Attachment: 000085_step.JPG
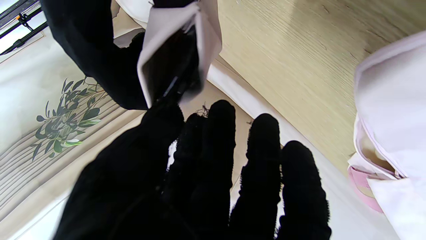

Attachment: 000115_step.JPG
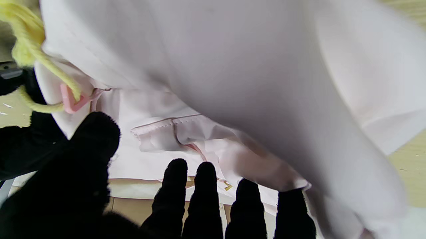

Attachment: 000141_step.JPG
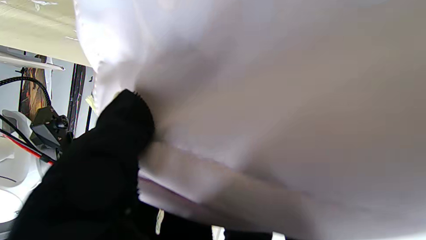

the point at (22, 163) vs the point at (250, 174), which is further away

the point at (22, 163)

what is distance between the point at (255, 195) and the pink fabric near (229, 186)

about 11 millimeters

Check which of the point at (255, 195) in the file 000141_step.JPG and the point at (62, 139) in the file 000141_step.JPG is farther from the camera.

the point at (62, 139) in the file 000141_step.JPG

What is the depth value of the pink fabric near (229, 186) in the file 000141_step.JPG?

about 93 millimeters

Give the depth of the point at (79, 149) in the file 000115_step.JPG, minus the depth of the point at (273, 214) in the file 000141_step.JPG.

-30 millimeters

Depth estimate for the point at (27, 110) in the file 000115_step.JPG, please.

about 332 millimeters

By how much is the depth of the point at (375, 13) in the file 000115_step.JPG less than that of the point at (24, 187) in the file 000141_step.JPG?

192 millimeters

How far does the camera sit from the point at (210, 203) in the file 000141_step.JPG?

about 93 millimeters

